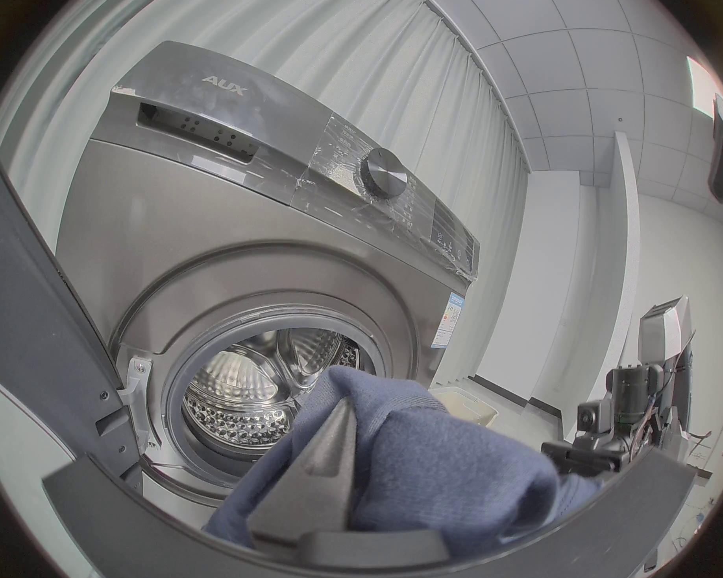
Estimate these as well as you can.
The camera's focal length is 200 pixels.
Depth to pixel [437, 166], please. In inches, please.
40.8 inches
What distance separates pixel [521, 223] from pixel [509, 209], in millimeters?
571 millimeters
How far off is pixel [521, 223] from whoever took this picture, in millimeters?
2105 millimeters
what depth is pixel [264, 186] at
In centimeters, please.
15.9 centimeters
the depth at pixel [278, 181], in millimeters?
164 millimeters
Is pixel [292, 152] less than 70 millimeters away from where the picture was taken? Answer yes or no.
no
